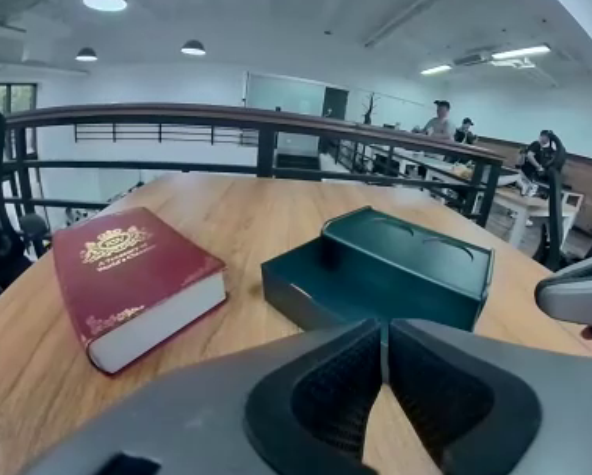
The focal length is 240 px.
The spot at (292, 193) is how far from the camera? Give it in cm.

Approx. 73.7 cm

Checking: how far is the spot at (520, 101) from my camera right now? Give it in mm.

Approx. 2979 mm

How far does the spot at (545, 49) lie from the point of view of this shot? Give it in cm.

Approx. 154.0 cm

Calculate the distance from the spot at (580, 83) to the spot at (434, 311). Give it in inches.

Approx. 226.1 in

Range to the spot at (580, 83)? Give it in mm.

Approx. 1668 mm

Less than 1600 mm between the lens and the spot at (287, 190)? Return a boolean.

True

